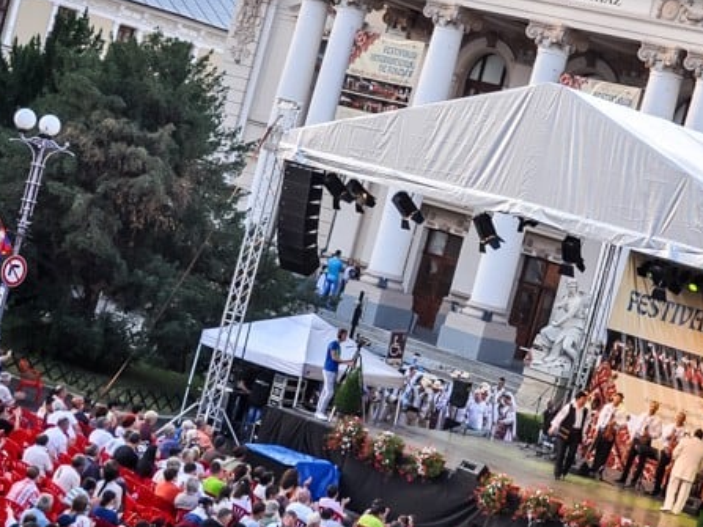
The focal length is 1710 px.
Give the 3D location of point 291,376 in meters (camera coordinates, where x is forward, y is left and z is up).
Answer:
(30.93, 1.07, -2.03)

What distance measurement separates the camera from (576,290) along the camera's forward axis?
41.4 meters

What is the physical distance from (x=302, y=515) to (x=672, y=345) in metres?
13.2

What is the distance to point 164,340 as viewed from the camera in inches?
1398

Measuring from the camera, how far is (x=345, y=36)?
174ft

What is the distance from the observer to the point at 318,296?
4108cm

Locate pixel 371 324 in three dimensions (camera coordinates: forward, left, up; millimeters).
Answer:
(48605, -584, -1738)

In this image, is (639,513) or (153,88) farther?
(153,88)

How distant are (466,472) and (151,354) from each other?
11.5 meters

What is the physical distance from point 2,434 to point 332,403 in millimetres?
10534

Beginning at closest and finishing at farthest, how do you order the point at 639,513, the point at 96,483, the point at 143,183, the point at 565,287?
1. the point at 96,483
2. the point at 639,513
3. the point at 143,183
4. the point at 565,287

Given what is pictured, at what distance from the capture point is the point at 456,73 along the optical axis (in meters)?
53.7

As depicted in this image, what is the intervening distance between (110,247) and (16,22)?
46343 mm

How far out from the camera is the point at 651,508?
27320mm

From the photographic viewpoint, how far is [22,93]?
1586 inches

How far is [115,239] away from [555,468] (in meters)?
11.2

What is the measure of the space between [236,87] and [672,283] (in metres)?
28.8

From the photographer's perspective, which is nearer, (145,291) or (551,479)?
(551,479)

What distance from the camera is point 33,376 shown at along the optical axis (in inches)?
1243

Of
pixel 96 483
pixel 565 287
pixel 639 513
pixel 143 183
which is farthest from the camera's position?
pixel 565 287

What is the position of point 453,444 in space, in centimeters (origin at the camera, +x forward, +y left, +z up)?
(3122, -187, -330)

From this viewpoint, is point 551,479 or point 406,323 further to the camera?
point 406,323

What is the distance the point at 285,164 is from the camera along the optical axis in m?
27.7
